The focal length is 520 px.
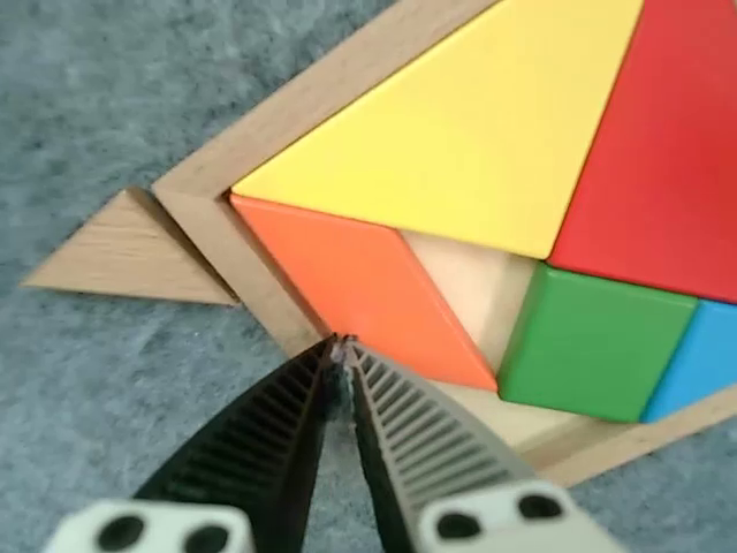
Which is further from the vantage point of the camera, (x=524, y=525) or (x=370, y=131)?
(x=370, y=131)

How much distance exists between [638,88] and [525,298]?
0.05 meters

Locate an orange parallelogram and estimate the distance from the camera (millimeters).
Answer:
(369, 289), 119 millimeters

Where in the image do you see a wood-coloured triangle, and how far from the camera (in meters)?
(133,252), 0.115 meters

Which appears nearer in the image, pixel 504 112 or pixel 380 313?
pixel 504 112

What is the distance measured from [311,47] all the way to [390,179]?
3.1cm

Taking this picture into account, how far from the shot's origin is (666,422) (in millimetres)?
128

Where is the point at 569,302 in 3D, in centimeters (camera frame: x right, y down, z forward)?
(4.4, 0.6, 11.4)

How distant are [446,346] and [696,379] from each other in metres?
0.06

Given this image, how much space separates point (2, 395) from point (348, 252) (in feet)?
0.35

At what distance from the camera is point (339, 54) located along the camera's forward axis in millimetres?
98

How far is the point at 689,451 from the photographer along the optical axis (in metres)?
0.14

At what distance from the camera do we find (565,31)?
0.312ft

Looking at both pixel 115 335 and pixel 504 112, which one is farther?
pixel 115 335

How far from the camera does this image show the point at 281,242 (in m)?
0.12

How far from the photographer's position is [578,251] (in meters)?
0.11

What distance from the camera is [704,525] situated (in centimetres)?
15.1

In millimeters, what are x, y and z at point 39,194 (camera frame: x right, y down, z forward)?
(-76, -19, 120)

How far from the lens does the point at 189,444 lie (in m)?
0.09
